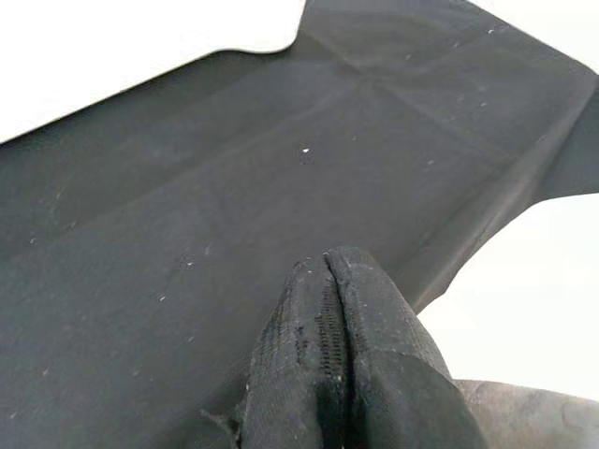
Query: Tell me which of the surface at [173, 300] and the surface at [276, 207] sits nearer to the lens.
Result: Between the surface at [173, 300] and the surface at [276, 207], the lens is nearest to the surface at [173, 300].
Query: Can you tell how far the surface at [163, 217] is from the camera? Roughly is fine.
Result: In this image, the depth of the surface at [163, 217] is roughly 21 cm.
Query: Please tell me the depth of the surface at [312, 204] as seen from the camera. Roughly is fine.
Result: The depth of the surface at [312, 204] is 24 cm.
